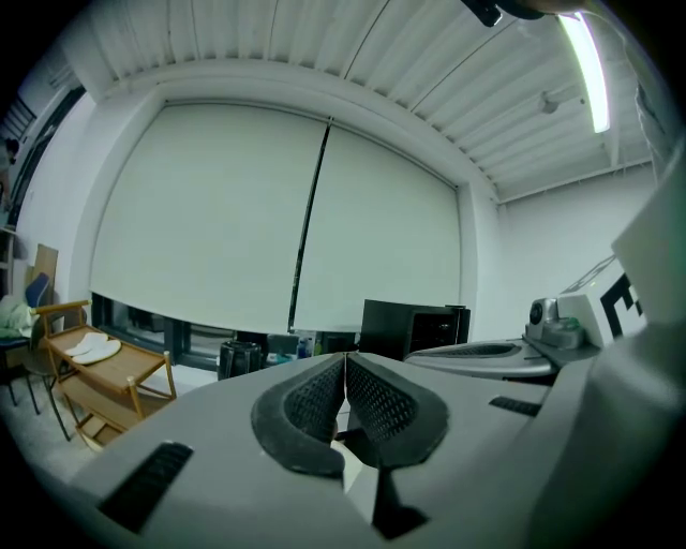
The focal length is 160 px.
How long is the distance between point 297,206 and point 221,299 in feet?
2.414

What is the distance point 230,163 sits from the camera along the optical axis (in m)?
0.825

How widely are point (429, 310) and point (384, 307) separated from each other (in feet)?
0.634

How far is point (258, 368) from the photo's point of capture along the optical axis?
76.6 centimetres

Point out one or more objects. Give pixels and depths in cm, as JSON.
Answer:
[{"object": "dark backpack", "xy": [238, 359], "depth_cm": 71.9}]

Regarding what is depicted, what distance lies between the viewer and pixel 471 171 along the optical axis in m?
1.492

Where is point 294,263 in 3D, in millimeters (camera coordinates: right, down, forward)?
(-309, -60, 961)

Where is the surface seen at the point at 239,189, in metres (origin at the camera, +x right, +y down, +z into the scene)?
(-0.665, -0.530, 0.850)

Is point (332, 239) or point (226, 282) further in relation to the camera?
point (332, 239)

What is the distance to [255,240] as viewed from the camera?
0.882 m

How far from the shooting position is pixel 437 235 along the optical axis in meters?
1.463

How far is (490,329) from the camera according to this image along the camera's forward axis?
1503 mm

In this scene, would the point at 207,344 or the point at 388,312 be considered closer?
the point at 388,312

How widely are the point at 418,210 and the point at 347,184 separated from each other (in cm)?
71.7

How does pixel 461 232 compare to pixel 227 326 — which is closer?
pixel 227 326

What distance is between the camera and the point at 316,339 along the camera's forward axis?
1.385 metres

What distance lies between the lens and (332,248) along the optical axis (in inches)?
41.66

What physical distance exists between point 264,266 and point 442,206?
1.800 meters
